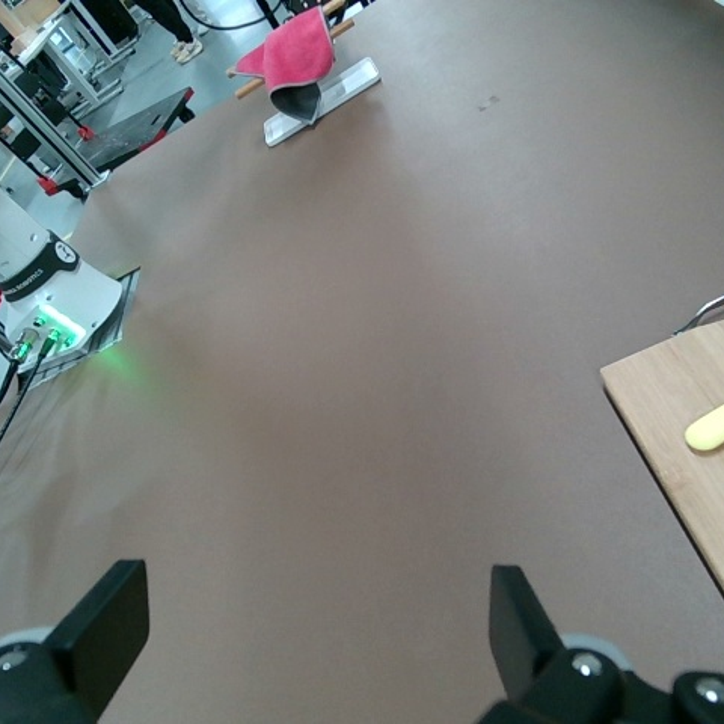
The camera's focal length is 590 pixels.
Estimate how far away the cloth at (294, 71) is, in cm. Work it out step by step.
True span: about 15.0 cm
Endpoints: (270, 98), (328, 35)
Span in pixels = sqrt((328 - 270)^2 + (98 - 35)^2) = 86 px
Distance from the camera = focal length * true span / span in pixels = 590 * 15.0 / 86 = 102.9 cm
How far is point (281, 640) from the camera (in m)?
0.464
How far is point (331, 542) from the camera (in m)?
0.498
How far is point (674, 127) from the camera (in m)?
0.604
